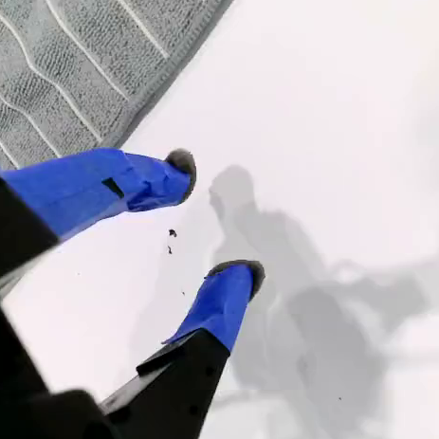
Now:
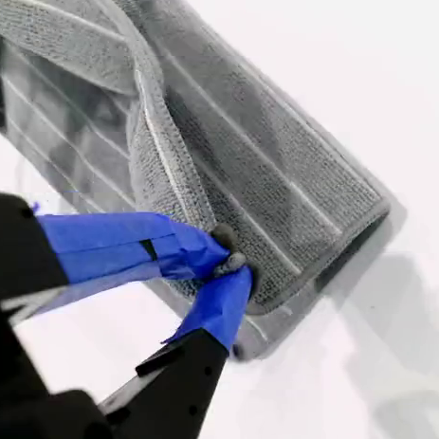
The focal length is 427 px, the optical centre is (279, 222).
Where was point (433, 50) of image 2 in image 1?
out of view
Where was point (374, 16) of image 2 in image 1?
out of view
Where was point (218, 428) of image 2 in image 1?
out of view
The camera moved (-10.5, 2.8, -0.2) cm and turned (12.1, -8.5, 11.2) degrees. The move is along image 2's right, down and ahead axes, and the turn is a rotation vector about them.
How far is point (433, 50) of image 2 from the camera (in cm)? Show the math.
Match in image 1: out of view, so can't triangulate
Estimated depth ≈ 19.1 cm
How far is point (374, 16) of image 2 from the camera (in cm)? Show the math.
Match in image 1: out of view, so can't triangulate
Estimated depth ≈ 20.5 cm
